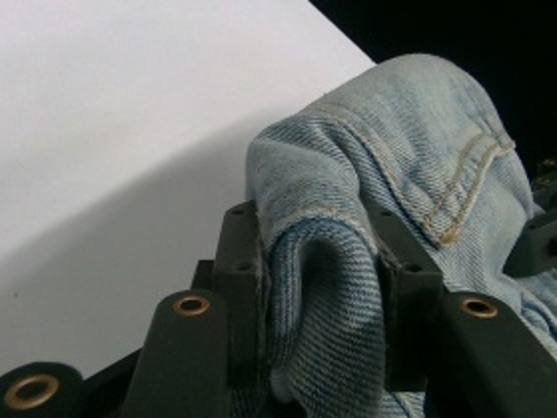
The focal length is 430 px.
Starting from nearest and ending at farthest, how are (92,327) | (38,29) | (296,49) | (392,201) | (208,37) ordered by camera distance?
1. (392,201)
2. (92,327)
3. (38,29)
4. (208,37)
5. (296,49)

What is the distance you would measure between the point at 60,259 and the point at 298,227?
12.7 centimetres

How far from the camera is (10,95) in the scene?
198 millimetres

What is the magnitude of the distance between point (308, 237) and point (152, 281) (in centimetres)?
12.2

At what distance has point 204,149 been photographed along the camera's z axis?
9.67 inches

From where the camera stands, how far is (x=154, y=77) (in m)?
0.257

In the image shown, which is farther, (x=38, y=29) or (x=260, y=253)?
(x=38, y=29)

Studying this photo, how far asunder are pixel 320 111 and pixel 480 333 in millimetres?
74

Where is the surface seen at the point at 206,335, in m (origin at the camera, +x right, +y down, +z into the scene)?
(-0.011, 0.019, 0.064)

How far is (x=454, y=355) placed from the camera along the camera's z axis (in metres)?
0.064

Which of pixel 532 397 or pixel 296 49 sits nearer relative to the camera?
pixel 532 397

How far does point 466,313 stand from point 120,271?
0.146m

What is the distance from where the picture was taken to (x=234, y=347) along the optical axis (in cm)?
7.9

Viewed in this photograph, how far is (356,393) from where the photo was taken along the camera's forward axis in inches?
3.08

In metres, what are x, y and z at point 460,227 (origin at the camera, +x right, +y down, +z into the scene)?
(0.054, 0.005, 0.130)

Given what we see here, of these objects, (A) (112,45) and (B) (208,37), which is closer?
(A) (112,45)

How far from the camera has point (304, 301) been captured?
0.084m

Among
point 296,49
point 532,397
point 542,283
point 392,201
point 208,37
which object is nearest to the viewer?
point 532,397

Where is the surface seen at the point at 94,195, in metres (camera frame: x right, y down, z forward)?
(-0.083, -0.006, 0.193)

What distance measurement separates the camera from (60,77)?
219 mm

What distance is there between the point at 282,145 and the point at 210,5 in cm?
27.2

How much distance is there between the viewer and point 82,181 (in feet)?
0.633

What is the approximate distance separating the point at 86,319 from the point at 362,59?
0.365 metres
